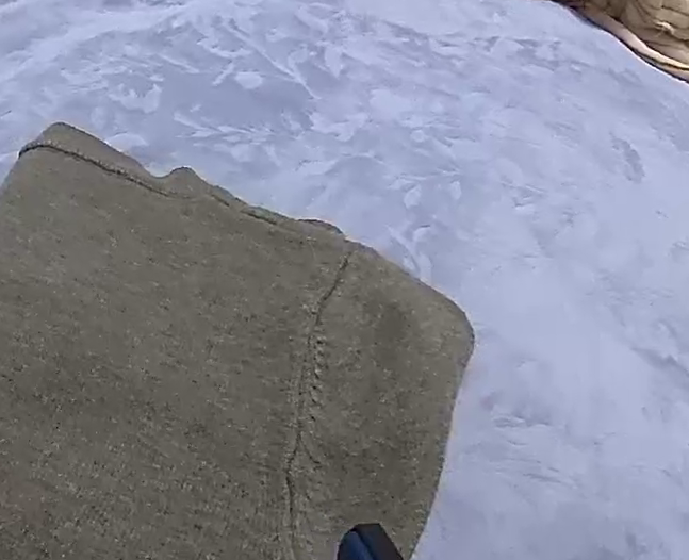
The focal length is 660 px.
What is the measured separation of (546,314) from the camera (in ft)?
1.090

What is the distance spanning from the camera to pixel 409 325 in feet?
0.800

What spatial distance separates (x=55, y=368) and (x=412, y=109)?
30.6 cm

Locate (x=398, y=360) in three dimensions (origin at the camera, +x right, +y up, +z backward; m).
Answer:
(0.020, -0.028, -0.231)

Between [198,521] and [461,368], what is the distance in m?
0.114

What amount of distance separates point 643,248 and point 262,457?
1.006 feet

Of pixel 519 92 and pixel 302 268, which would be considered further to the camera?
pixel 519 92

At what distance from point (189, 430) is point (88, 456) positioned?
33 millimetres

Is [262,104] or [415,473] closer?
[415,473]

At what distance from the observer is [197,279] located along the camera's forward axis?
24.9 cm

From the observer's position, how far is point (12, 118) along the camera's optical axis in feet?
1.142

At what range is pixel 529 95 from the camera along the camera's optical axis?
47.5 cm

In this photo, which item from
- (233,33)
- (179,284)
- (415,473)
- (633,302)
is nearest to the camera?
(415,473)

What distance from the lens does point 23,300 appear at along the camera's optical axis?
21.7 cm

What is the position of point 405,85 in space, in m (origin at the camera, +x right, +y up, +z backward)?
(0.048, 0.135, -0.448)

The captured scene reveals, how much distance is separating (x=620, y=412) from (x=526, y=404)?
2.18 inches

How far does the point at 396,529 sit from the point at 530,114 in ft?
1.167

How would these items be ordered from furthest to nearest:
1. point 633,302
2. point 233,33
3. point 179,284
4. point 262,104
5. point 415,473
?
point 233,33 > point 262,104 > point 633,302 > point 179,284 > point 415,473

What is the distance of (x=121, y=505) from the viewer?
6.82 inches

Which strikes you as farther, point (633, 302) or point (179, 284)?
point (633, 302)

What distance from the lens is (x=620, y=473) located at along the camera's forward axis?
27.3 cm

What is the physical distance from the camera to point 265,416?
208 mm

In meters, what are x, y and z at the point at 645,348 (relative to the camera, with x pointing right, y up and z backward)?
(0.169, -0.030, -0.333)
